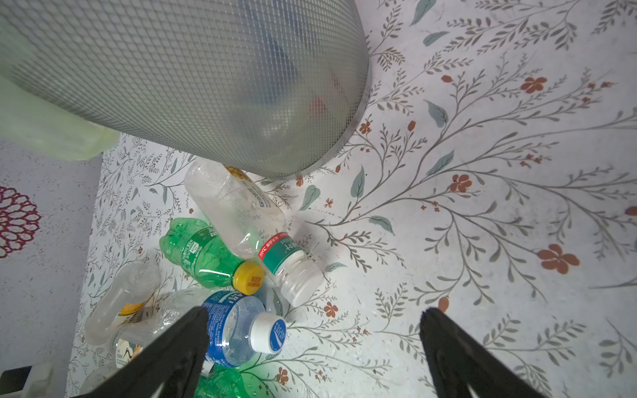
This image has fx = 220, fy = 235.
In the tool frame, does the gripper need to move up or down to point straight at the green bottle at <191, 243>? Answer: down
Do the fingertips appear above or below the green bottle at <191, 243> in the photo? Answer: below
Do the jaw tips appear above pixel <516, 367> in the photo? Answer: yes
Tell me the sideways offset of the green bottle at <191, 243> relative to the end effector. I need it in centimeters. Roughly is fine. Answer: 15 centimeters left
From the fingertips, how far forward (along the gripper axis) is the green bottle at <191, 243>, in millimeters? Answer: 150 millimeters
